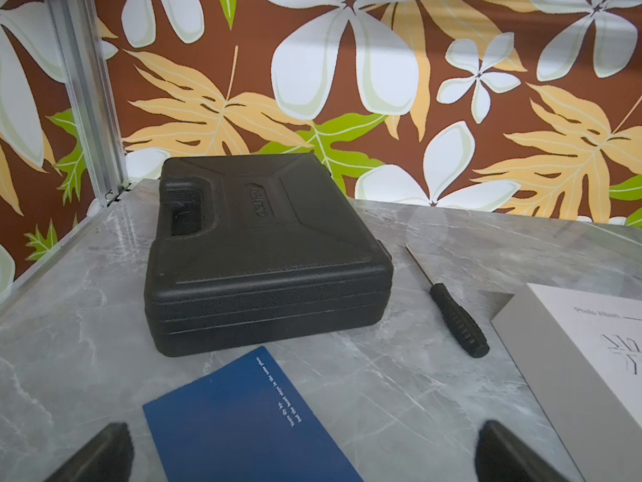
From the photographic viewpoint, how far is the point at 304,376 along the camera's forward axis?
26.2 centimetres

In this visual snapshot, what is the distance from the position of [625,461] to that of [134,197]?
20.36 inches

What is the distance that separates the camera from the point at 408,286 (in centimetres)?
35.9

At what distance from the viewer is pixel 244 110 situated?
47.3 centimetres

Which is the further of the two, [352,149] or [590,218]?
[590,218]

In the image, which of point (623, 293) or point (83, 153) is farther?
point (83, 153)

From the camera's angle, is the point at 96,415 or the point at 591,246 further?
the point at 591,246

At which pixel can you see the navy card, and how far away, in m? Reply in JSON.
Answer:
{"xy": [262, 457], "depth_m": 0.213}

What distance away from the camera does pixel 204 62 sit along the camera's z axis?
443mm

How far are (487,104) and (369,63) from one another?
159 mm

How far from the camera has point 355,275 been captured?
0.885 ft

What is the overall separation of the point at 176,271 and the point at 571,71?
49.6 cm

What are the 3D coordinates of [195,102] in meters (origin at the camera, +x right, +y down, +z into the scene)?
(-0.170, -0.173, 0.467)

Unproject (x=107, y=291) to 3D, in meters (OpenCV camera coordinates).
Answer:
(-0.194, 0.043, 0.311)

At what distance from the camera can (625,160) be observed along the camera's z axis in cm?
50.0

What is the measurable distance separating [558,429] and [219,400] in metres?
0.233

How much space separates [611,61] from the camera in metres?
0.439

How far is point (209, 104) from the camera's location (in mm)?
469
